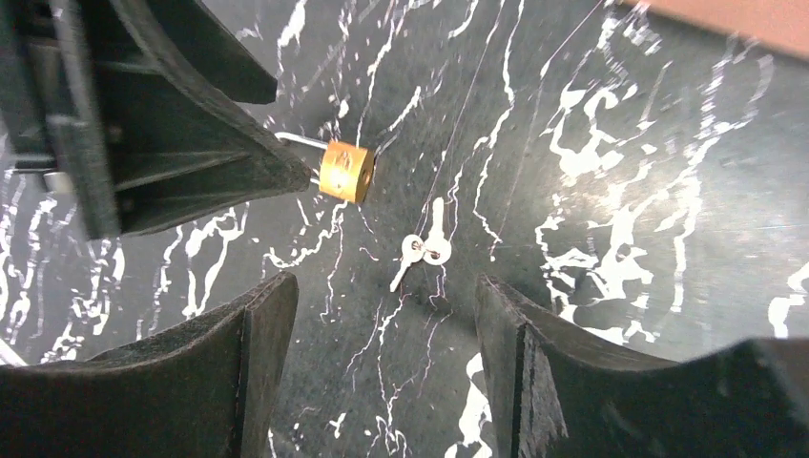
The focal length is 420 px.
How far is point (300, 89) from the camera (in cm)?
25.5
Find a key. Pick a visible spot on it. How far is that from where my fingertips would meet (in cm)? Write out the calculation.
Where the fingertips would meet: at (383, 282), depth ≈ 14.9 cm
Key: at (436, 243), depth ≈ 21.8 cm
Ahead = object depth - fingertip depth = 21.8 - 14.9 = 6.9 cm
Right of the fingertips ≈ 2.4 cm
Down from the fingertips ≈ -1.2 cm
Total distance = sqrt(ahead^2 + right^2 + down^2) = sqrt(6.9^2 + 2.4^2 + (-1.2)^2) = 7.4 cm
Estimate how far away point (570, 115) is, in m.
0.192
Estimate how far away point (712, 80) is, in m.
0.170
